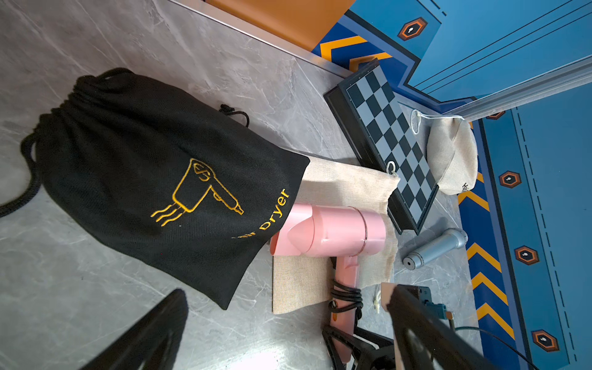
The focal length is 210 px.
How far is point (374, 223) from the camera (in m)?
0.30
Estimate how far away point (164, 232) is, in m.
0.16
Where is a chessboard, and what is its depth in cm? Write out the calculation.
Location: (362, 102)
Opposite edges: (349, 76), (425, 217)
Apparent size = √((425 − 349)² + (217 − 76)²) = 160 px
True size ≈ 31.5 cm
Distance from the camera = focal length × true size ÷ apparent size = 210 × 31.5 ÷ 160 = 41.3 cm
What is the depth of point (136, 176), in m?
0.15
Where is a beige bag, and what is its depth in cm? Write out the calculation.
Location: (451, 156)
Opposite edges: (436, 116), (469, 189)
Apparent size = √((469 − 436)² + (189 − 116)²) = 80 px
True size ≈ 19.8 cm
Distance from the camera = focal length × true size ÷ apparent size = 210 × 19.8 ÷ 80 = 52.0 cm
